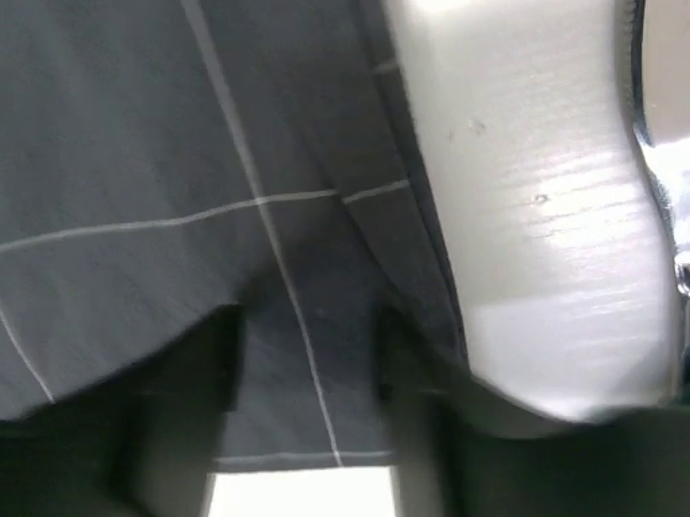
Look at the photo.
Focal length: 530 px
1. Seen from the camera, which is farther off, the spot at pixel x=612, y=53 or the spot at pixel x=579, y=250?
The spot at pixel x=579, y=250 is further.
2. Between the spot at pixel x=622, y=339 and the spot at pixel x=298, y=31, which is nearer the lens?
the spot at pixel x=298, y=31
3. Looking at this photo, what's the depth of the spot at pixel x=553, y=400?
Maybe 16.2 cm.
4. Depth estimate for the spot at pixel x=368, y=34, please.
10.8 cm, roughly.
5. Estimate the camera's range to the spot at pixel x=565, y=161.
12.6 cm from the camera.
